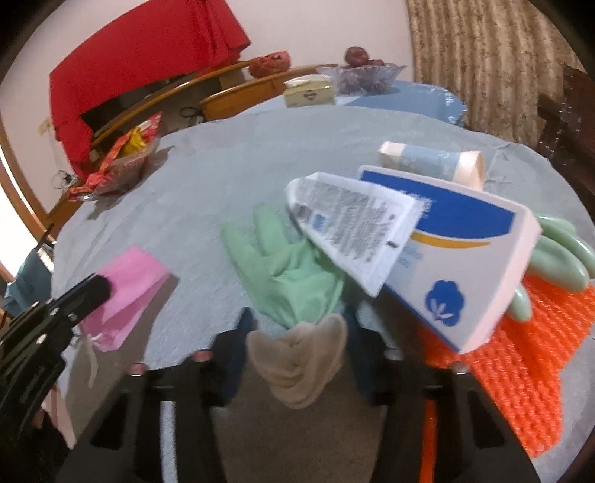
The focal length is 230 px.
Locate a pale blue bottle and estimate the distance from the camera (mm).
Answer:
[431,160], 133 mm

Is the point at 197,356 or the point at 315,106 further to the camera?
the point at 315,106

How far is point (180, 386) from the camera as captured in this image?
0.194 ft

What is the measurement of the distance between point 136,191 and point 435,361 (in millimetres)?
532

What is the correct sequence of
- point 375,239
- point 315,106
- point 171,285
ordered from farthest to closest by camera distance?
point 315,106 > point 171,285 > point 375,239

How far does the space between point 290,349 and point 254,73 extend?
57.51 inches

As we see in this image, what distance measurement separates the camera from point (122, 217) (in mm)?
314

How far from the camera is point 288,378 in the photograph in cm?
9.7

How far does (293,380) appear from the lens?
97 millimetres

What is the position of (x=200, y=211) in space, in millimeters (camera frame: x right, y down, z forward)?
(-113, -49, 246)

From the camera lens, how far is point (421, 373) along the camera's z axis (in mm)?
64

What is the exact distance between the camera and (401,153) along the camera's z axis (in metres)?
0.148

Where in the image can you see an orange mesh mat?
[521,353]

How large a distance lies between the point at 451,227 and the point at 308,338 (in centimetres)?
7.9

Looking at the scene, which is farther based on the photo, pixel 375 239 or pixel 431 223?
pixel 375 239

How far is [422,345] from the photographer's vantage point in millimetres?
104

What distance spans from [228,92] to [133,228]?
1038 millimetres

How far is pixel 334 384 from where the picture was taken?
4.13 inches

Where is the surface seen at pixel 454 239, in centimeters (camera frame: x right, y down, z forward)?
(5.7, -0.5, 6.9)

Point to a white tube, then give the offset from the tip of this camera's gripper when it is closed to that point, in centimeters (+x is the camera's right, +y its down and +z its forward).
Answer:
[353,227], offset (2.7, -5.0, -1.7)

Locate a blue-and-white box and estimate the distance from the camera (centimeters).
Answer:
[454, 256], 6.8 centimeters

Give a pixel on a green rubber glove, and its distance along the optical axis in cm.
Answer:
[283, 260], 14.4 cm
